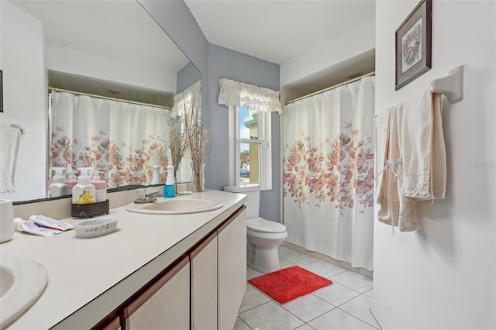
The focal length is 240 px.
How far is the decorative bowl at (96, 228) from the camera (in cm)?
71.3
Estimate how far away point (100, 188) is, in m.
1.051
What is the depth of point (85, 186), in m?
0.974
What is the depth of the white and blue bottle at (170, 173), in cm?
166.8
